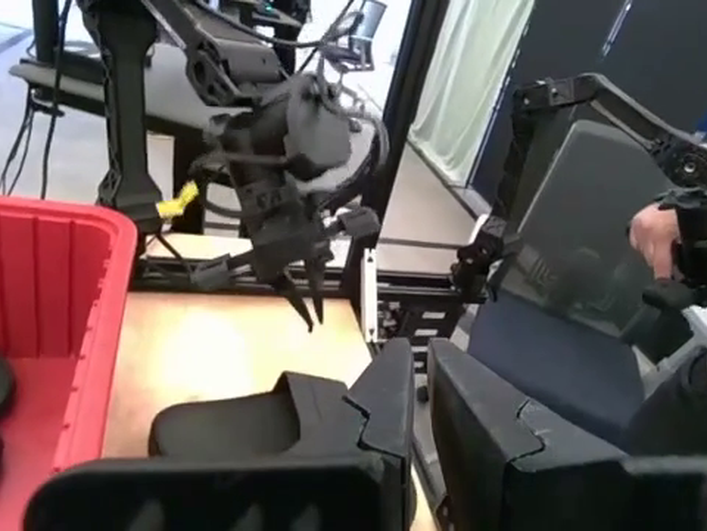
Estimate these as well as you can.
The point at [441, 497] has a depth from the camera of 55 cm.
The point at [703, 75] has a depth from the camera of 213 cm.
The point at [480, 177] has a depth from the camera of 377 cm.
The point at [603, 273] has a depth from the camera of 151 cm.
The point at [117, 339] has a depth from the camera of 37 cm.
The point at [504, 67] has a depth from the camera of 347 cm.
